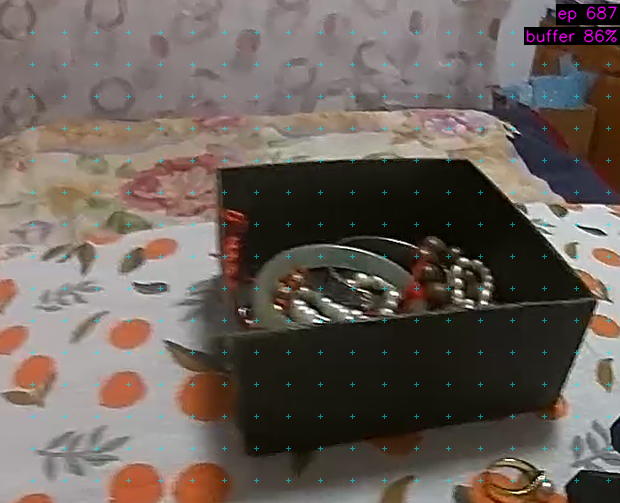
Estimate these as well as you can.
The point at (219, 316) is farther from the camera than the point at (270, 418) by 81 mm.
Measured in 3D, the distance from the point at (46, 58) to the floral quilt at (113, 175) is 1011 mm.
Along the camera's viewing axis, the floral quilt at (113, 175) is 1145 mm out.
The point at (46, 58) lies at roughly 1809 mm from the camera.
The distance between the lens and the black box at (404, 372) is 187 mm.
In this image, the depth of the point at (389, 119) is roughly 1404 mm.
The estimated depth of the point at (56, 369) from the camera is 238 mm.
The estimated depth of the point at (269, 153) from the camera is 1210 mm.
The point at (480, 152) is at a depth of 1244 mm.
